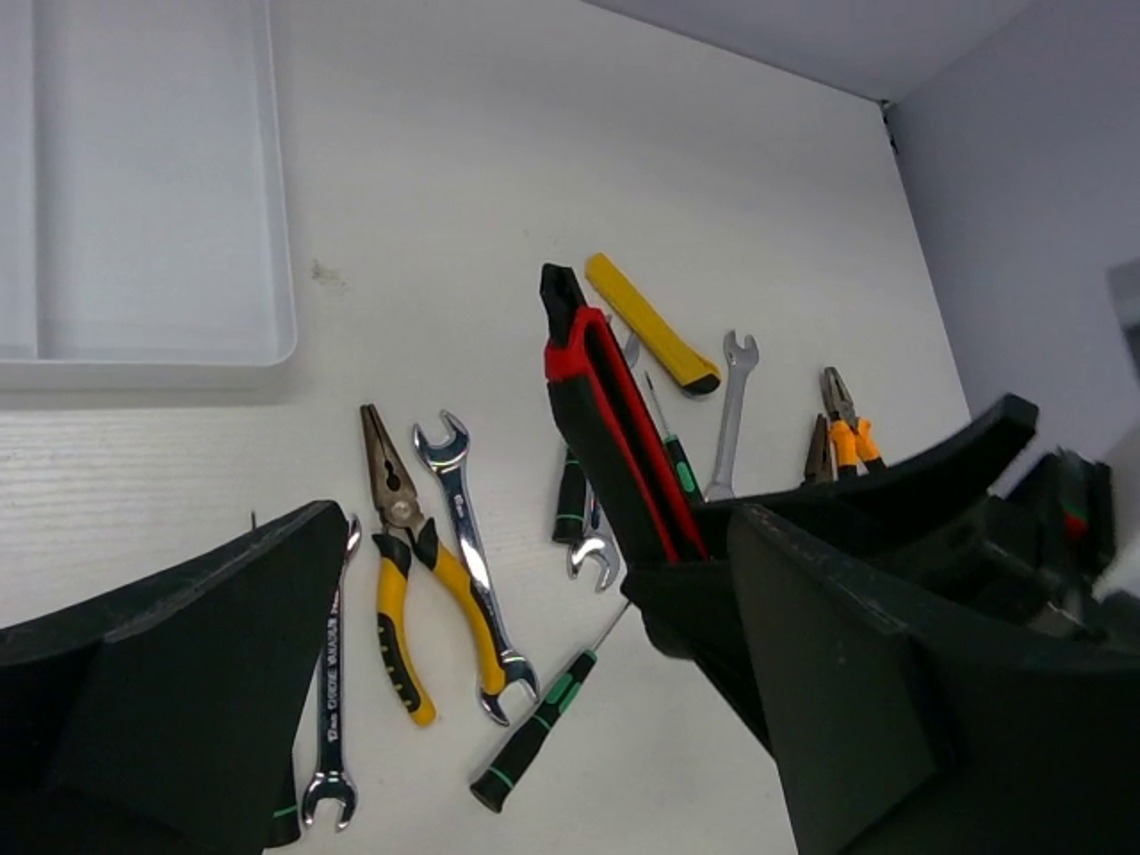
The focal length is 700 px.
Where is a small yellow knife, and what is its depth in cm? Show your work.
Location: (686, 366)
Edge pixels: (587, 265), (713, 391)
Size in the image = √((713 - 587)² + (391 - 265)²) = 178 px
True size ≈ 12.4 cm
Depth = focal length × true size / size in the image = 700 × 12.4 / 178 = 48.8 cm
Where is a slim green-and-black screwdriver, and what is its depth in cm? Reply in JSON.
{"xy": [517, 756], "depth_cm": 35.5}
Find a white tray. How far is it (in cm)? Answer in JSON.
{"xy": [145, 239], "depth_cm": 33.6}
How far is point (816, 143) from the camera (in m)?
0.665
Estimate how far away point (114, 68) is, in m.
0.349
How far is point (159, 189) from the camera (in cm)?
34.6
